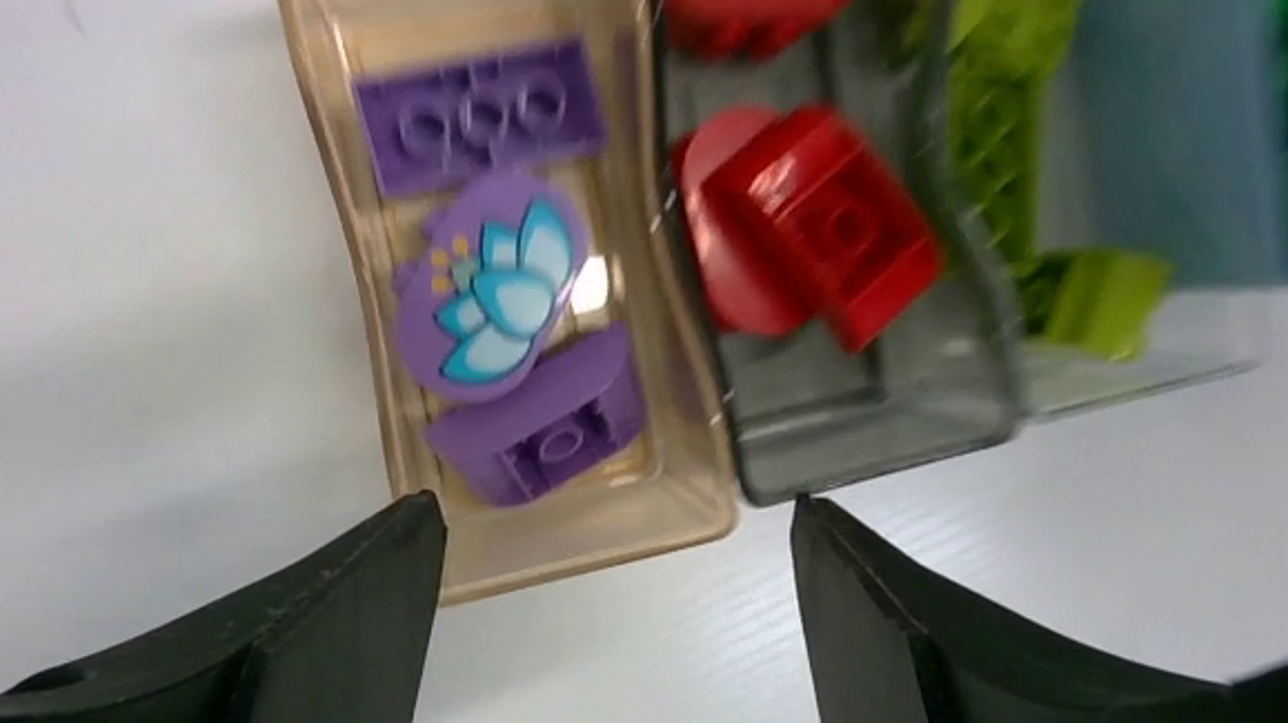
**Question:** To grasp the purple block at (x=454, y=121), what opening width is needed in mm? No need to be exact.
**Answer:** 29

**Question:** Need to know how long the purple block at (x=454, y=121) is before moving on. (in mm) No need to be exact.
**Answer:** 61

